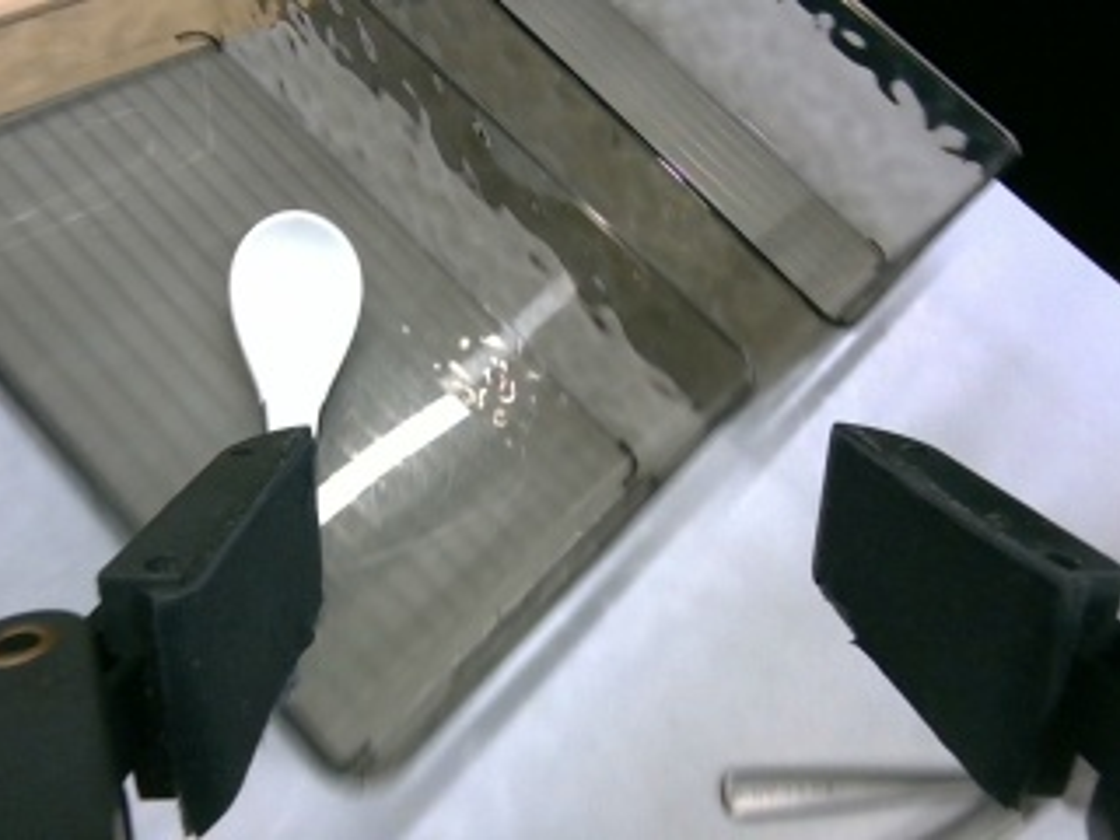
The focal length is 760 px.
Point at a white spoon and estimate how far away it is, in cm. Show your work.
Pixel: (295, 267)
Opposite edges: (236, 322), (355, 322)
Size in the image = 355 - 236 = 119 px
Physical size ≈ 3.8 cm
Distance from the camera = focal length * physical size / size in the image = 760 * 3.8 / 119 = 24.3 cm
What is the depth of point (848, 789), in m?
0.248
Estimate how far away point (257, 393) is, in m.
0.253
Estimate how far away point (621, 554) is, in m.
0.266
